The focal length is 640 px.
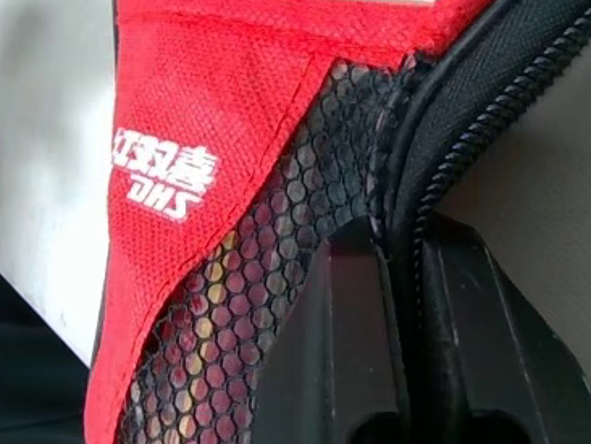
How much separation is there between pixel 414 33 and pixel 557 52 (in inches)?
0.81

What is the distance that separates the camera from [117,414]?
12.5 cm

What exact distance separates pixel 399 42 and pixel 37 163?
0.257 metres

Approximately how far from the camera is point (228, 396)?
0.107 meters

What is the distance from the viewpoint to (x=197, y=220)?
0.116 meters

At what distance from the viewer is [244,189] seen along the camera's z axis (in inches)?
4.30

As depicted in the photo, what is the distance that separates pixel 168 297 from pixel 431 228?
0.186 ft

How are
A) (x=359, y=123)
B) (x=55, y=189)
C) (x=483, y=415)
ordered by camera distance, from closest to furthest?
(x=483, y=415)
(x=359, y=123)
(x=55, y=189)

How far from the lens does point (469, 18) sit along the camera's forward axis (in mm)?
76

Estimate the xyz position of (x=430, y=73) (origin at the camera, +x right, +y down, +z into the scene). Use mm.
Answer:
(17, -18, 77)

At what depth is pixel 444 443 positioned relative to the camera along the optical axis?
66mm

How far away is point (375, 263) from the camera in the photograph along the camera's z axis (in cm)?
7.5

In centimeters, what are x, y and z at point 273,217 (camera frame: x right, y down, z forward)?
(-0.3, -0.1, 10.5)

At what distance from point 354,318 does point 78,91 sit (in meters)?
0.235

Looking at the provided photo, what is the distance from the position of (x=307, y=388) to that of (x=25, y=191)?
0.287 meters

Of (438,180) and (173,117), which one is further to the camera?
(173,117)

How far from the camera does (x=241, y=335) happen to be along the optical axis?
0.352 ft

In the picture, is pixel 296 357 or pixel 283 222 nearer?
pixel 296 357

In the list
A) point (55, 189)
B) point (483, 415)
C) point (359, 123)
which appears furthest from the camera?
point (55, 189)

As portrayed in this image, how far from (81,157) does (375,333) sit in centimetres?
22.3

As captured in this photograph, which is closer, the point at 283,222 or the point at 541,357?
the point at 541,357

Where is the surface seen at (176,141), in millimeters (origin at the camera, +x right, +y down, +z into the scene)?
(-23, -16, 124)

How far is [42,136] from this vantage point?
0.303 meters
